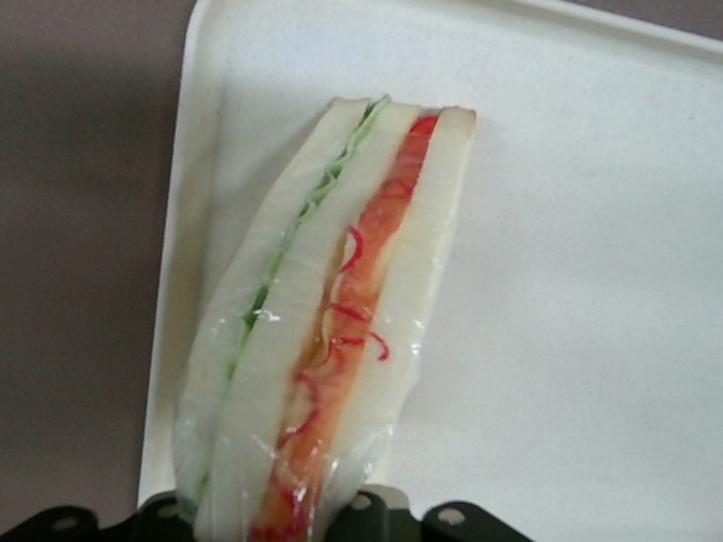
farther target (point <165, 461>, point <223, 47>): point <165, 461>
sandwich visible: yes
